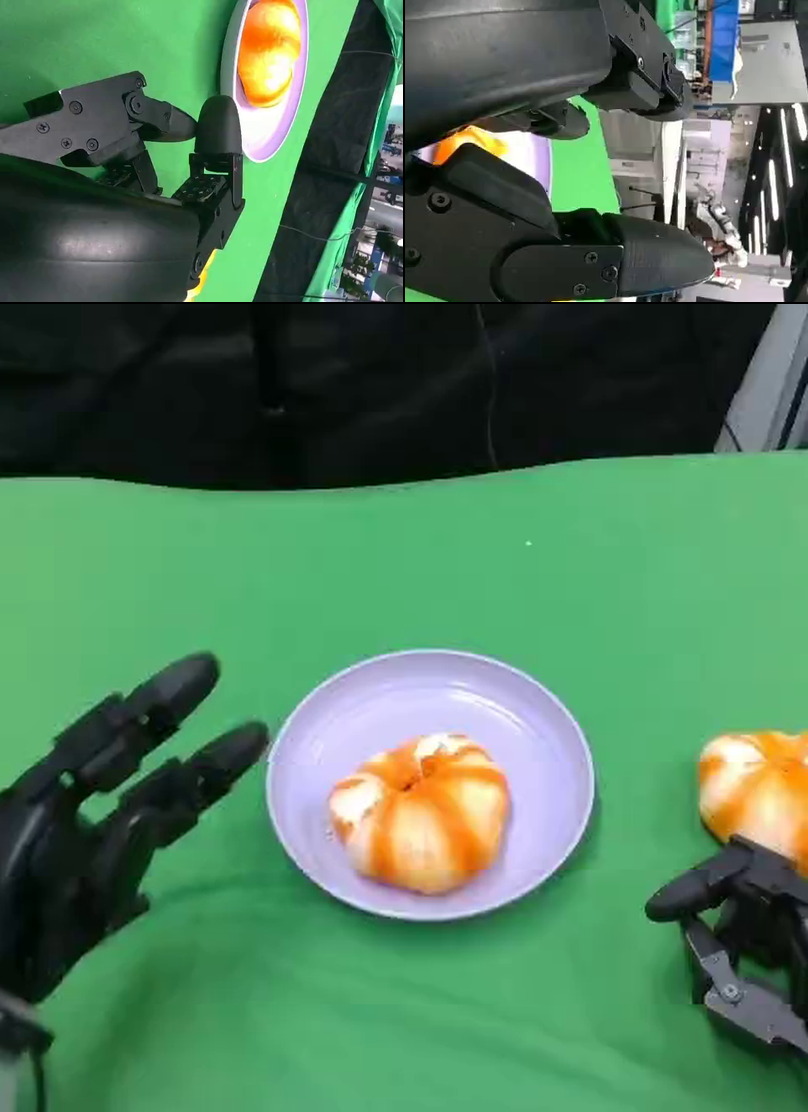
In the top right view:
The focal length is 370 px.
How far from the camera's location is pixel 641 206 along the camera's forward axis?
397.4cm

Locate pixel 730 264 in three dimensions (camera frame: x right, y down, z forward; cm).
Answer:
(91.5, 84.6, 265.7)

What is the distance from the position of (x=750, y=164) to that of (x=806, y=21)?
4629mm

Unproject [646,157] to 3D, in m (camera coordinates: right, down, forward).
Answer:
(0.160, 0.028, 1.482)

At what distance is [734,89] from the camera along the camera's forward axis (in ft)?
3.992

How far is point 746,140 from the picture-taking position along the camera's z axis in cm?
633.0

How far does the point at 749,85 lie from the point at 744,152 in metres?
5.282

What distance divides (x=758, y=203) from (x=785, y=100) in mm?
5287

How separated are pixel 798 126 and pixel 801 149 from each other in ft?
1.229

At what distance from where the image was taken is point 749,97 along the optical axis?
1.405m

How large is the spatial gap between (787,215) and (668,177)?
5152 millimetres

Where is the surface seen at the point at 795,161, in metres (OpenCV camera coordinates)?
(3.092, 0.170, 5.961)

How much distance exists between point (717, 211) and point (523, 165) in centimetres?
223.2

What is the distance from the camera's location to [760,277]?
268.5 centimetres

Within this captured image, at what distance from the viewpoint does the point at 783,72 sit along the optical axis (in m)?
1.462

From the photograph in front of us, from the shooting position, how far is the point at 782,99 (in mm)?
1372

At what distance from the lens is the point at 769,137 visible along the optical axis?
6171mm

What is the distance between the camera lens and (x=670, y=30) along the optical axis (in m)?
0.976
